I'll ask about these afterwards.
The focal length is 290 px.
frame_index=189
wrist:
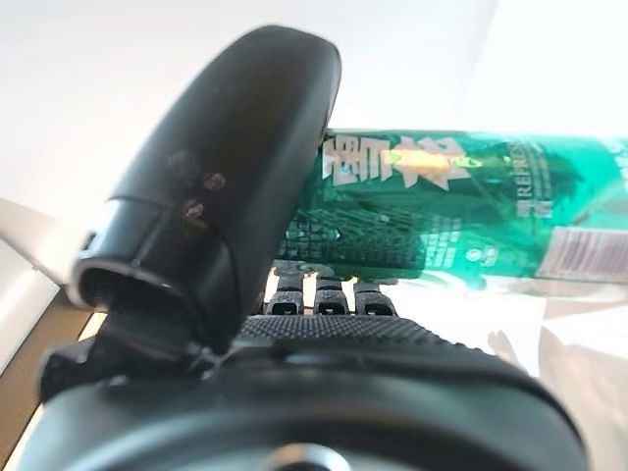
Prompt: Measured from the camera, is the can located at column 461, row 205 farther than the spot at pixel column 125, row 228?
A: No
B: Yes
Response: B

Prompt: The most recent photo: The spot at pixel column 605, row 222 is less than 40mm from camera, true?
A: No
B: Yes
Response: A

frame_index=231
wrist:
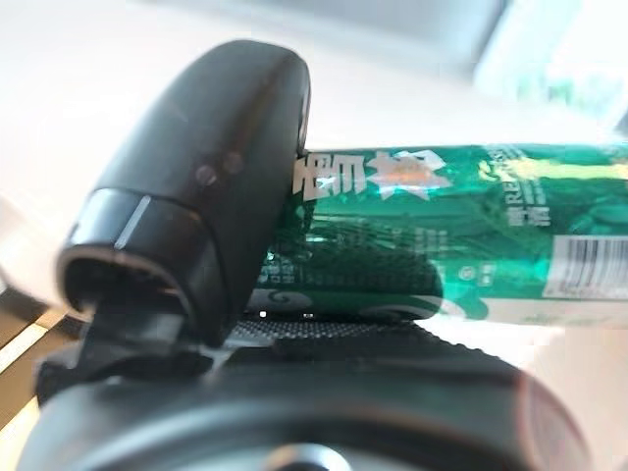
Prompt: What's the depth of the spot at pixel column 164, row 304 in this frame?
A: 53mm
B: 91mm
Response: A

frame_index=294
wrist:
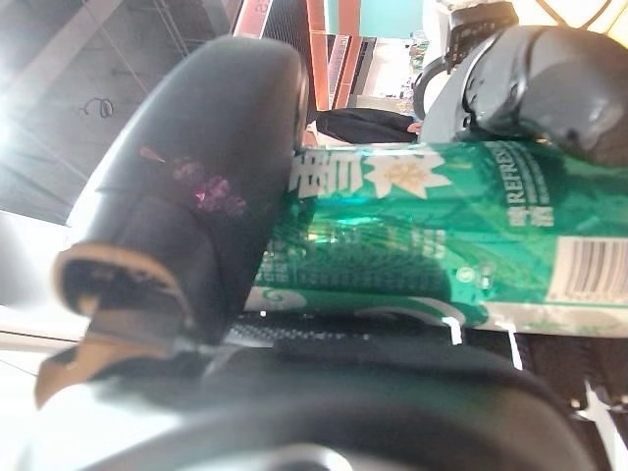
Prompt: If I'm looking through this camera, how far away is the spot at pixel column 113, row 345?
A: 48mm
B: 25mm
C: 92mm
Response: A

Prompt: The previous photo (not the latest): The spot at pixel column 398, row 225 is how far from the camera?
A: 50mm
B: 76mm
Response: B

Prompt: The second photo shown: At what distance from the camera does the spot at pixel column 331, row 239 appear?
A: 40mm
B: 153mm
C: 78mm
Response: C

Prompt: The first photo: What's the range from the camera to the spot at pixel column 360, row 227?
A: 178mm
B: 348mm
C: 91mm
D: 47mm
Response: C

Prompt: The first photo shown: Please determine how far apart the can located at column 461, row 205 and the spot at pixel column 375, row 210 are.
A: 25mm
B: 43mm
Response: A

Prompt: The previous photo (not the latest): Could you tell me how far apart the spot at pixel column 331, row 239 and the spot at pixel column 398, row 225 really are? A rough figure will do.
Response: 18mm

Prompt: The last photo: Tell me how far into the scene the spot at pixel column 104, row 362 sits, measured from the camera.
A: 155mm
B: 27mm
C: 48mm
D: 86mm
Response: C

